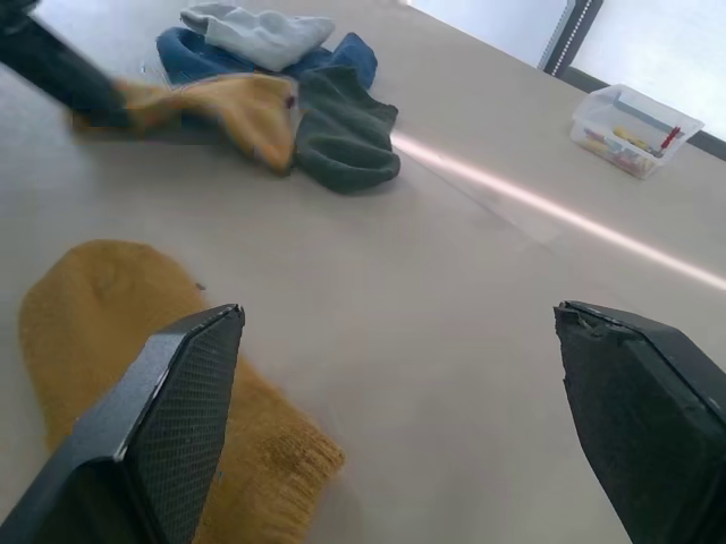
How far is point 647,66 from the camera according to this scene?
0.67 meters

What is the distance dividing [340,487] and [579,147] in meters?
0.43

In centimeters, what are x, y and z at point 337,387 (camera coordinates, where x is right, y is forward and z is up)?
(-0.7, 19.2, -5.0)

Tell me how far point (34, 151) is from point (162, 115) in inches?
3.05

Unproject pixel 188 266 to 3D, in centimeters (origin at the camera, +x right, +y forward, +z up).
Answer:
(-8.3, 22.4, 0.2)

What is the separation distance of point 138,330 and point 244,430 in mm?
62

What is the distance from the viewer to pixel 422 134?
0.39 meters

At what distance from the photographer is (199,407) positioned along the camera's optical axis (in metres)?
0.07

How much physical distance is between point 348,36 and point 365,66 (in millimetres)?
36

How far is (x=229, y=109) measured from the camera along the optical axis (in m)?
0.29

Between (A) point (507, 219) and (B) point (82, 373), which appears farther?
(A) point (507, 219)

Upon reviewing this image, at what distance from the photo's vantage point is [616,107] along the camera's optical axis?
0.48 meters

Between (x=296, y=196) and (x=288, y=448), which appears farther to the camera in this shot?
(x=296, y=196)

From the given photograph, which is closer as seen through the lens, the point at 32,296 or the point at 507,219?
the point at 32,296

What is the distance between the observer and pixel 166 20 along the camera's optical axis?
0.45 m

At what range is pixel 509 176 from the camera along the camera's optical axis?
0.38 metres

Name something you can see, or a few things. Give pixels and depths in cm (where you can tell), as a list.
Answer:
- table (488, 328)
- mustard sock (100, 323): 17.5 cm
- small clear box (629, 127)

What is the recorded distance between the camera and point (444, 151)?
37.8cm
